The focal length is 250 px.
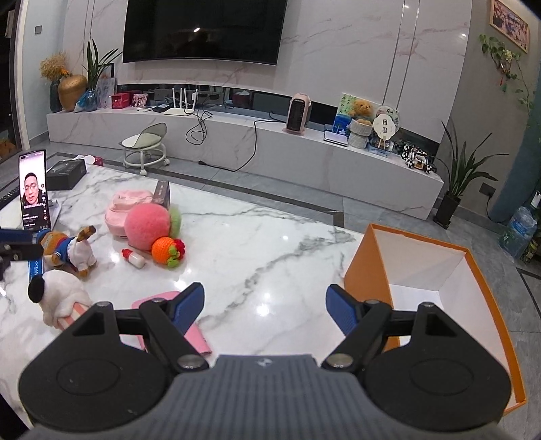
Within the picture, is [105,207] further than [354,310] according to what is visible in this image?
Yes

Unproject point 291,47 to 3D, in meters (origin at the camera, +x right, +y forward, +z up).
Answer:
(0.163, 1.308, 1.149)

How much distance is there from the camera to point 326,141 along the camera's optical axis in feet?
4.652

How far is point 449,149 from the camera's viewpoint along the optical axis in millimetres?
1400

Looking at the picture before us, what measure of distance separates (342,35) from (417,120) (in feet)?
2.443

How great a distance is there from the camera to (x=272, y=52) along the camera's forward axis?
126.4cm

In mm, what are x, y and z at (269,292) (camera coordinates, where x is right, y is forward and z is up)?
(6, 379, -98)

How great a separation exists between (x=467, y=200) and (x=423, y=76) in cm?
105.9

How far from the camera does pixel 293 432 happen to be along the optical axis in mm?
38

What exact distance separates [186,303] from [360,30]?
1.740 m

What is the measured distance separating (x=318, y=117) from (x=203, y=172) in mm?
851

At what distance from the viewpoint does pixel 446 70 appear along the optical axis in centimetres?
109.6

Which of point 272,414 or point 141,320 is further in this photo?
point 141,320

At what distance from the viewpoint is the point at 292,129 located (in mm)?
1394

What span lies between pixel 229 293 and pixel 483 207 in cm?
224.6

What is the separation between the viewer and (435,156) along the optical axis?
1425 mm

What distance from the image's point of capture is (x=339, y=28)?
115.9cm

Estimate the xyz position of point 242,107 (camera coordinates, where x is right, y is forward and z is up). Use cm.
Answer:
(-16.5, 162.6, 83.9)

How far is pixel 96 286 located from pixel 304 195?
4.254 feet

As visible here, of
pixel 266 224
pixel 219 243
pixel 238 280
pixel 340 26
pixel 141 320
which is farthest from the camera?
pixel 340 26

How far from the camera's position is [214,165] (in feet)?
5.332

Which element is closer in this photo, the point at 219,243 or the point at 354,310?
the point at 354,310

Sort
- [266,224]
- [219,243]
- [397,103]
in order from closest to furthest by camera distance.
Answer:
[219,243], [266,224], [397,103]
